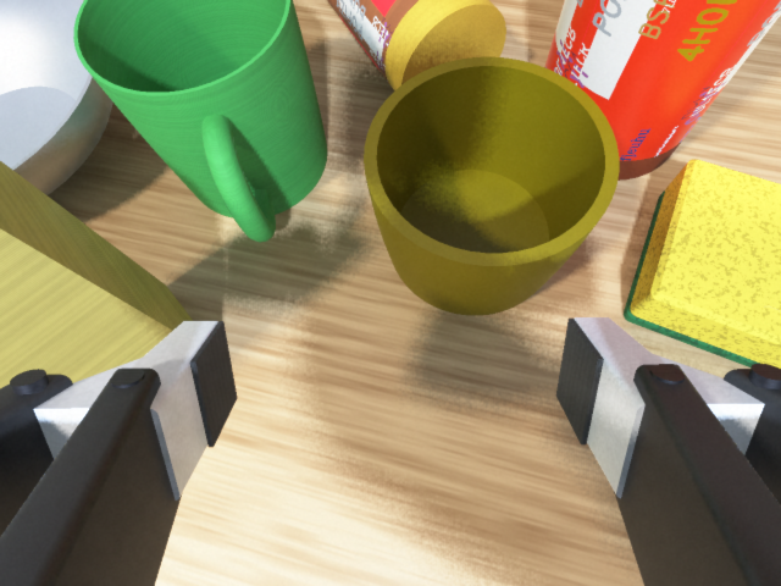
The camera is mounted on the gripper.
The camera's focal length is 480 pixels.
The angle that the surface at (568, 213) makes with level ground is 85 deg.
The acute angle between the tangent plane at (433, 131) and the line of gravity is 4 deg.
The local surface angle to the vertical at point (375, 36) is 19 deg.
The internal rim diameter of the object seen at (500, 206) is 7 cm.
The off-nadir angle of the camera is 21 deg.
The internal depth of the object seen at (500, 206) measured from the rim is 6 cm.
